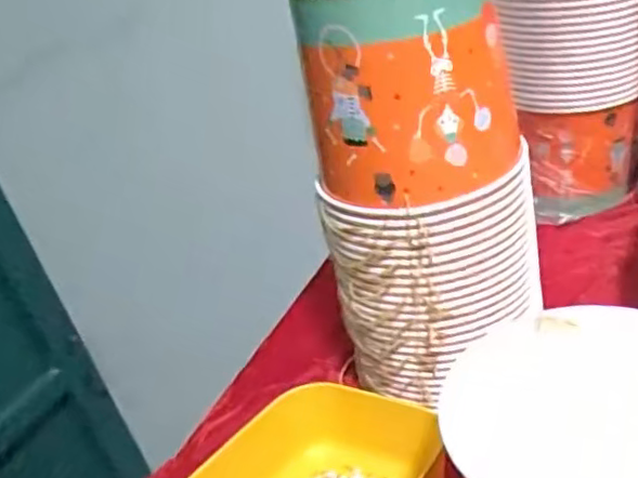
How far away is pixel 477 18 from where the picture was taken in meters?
0.439

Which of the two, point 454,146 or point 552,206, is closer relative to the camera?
point 454,146

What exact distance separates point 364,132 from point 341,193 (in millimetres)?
52

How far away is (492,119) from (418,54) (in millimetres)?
72

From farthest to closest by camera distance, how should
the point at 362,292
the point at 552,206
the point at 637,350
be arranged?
the point at 552,206 → the point at 362,292 → the point at 637,350

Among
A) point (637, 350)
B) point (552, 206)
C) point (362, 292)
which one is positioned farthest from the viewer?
point (552, 206)

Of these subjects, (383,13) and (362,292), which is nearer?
(383,13)

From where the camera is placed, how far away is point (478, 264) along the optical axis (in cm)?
51.4

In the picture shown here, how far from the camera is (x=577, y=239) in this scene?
73.4 cm

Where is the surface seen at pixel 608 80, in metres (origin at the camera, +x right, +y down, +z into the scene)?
(0.318, -0.177, 0.723)

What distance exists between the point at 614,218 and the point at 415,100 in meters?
0.432

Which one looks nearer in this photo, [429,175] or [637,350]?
[637,350]

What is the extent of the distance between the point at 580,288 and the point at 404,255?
26.4cm

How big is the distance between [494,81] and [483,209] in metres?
0.089

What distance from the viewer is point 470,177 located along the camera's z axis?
461 millimetres

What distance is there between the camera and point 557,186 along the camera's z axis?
778 mm

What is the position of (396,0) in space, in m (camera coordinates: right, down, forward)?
(0.049, -0.141, 0.422)

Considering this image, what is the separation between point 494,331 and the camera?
40.1 cm

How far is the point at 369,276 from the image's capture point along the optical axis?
503 millimetres

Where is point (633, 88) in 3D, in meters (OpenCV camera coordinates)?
(0.350, -0.171, 0.726)

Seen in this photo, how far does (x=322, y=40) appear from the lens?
444mm

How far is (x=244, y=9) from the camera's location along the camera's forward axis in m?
0.934

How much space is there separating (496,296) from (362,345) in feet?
0.381
